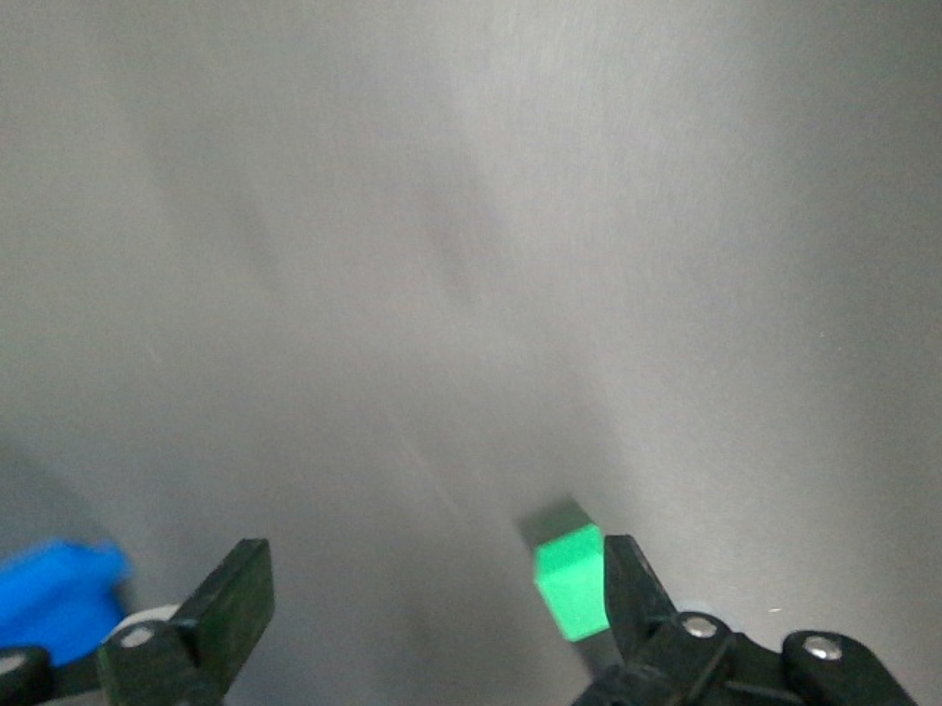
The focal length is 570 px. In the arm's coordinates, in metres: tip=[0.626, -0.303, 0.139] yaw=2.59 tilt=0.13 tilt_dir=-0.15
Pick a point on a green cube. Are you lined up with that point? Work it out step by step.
Green cube: pixel (570, 562)
Going straight down, the gripper lands at: (489, 438)
Offset right in the image ~ 0.041 m
Offset up in the image ~ -0.052 m
Image right, in the arm's axes = (cos(yaw), sin(yaw)) = (cos(2.59), sin(2.59)) = (-0.852, 0.524)
Image up, in the arm's axes = (-sin(yaw), cos(yaw)) = (-0.524, -0.852)
Move = offset right * image right + offset up * image up = 0.041 * (-0.852, 0.524) + (-0.052) * (-0.524, -0.852) = (-0.008, 0.066) m
Goal = tip + move = (0.626, -0.303) + (-0.008, 0.066) = (0.618, -0.237) m
Length of the move = sqrt((-0.008)**2 + 0.066**2) = 0.066 m
Lined up (within 0.02 m)? 0.066 >= 0.02, so no
